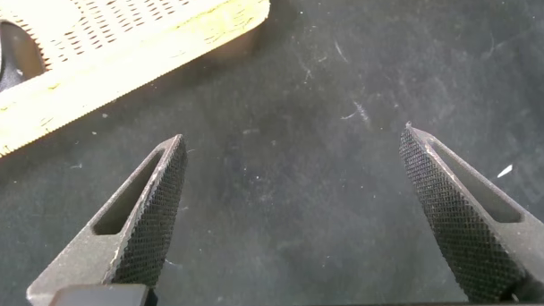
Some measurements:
Depth of the point at column 352, row 96 from the viewer? Roughly is fine.
Answer: 0.29 m
Less than 0.7 m from the camera: is that where the point at column 507, row 76 is? Answer yes or no.
Answer: Yes
In three-dimensional space, how far apart are the point at column 469, row 181 and the point at column 529, row 165? Roughly is fine.
Answer: 0.30 m
